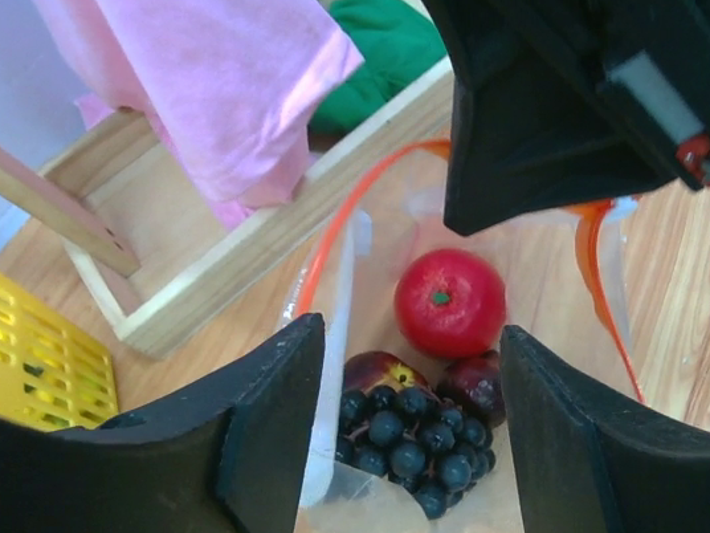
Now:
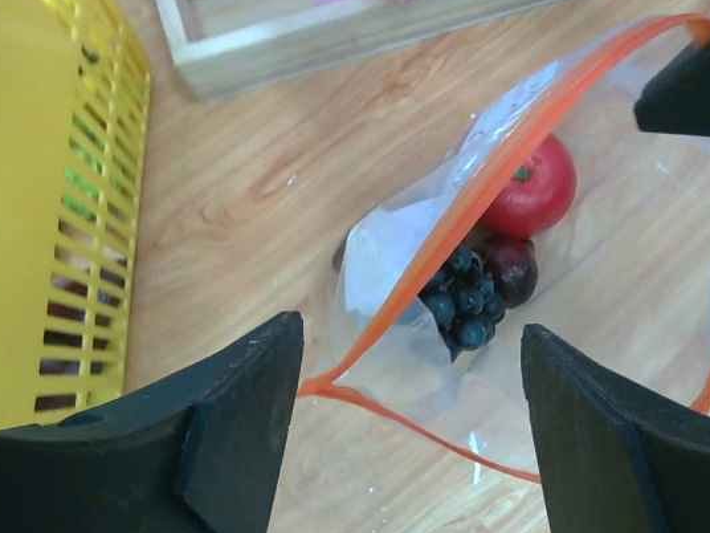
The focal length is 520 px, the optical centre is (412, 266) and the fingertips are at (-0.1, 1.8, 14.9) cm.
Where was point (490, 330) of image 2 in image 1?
[483, 459]
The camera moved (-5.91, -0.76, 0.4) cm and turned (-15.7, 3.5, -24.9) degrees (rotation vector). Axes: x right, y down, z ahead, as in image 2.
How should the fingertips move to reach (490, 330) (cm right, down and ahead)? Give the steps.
Same point in image 1: (483, 459)
Lens distortion: small
With the camera's turn undone = (483, 459) rotated by (15.7, -3.5, 24.9) degrees = (396, 317)
Disparity in x = 396 - 490 = -94 px
Pixels from centre = 396 - 412 = -16 px
Depth = (focal length × move right - pixels from centre × move ahead) / disparity = (520 × (-5.91) - (-16) × 0.4) / (-94) = (-3073.2 - (-6.4)) / (-94) = -3066.8 / (-94) = 32.6 cm
Right of the camera = (x - centre x) × depth / focal length = (490 - 412) × 32.6 / 520 = 4.9 cm
Down from the camera = (y - centre y) × depth / focal length = (330 - 266) × 32.6 / 520 = 4.0 cm
From the fingertips = (right, down, depth) - fingertips = (4.9, 4.0, 32.6) - (-0.1, 1.8, 14.9) = (5.0, 2.2, 17.7) cm
Between the fingers? no
